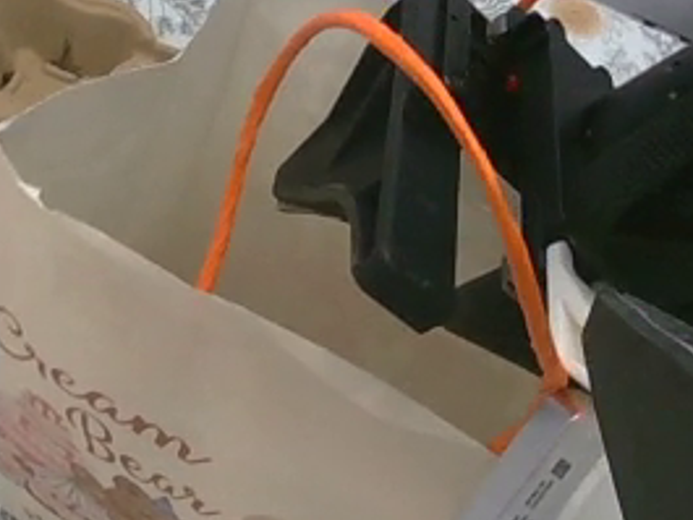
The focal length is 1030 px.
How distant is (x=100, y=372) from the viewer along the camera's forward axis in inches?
11.50

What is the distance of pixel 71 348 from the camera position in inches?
11.52

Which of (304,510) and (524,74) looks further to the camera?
(304,510)

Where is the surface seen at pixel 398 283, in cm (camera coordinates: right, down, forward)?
(1.0, 0.4, 20.2)

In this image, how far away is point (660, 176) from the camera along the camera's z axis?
0.705ft

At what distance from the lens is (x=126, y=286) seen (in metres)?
0.254

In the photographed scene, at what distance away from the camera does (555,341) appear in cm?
18.9

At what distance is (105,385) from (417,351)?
0.493 ft

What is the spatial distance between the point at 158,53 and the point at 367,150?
297mm

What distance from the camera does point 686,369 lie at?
11.6cm

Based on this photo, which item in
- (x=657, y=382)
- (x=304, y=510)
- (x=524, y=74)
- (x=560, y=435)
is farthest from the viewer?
(x=304, y=510)

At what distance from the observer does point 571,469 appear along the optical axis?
174mm

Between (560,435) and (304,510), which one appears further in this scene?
(304,510)

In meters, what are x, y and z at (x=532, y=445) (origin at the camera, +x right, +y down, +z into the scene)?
(0.032, 0.032, 0.184)

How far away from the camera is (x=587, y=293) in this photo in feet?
0.667

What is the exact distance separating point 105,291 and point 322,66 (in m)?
0.121

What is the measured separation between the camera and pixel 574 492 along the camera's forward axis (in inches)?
6.71

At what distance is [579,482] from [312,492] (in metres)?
0.120

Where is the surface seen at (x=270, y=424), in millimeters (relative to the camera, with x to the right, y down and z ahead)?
(-20, 42, 266)

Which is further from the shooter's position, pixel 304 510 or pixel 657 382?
pixel 304 510

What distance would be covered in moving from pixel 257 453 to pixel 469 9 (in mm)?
131

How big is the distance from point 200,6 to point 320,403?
44.7 centimetres

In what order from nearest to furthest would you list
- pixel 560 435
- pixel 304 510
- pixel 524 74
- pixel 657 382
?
pixel 657 382 < pixel 560 435 < pixel 524 74 < pixel 304 510
